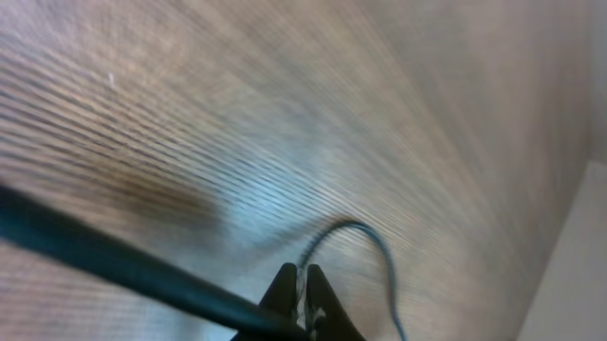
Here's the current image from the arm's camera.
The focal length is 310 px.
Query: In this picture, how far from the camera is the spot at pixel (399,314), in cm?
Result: 21.0
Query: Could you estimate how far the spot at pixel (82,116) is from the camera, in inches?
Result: 2.9
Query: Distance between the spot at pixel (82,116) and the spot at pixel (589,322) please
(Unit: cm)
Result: 79.2
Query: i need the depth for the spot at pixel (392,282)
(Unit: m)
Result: 0.191
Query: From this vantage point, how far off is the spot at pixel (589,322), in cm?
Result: 54.9
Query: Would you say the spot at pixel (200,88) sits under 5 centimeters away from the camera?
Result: nope
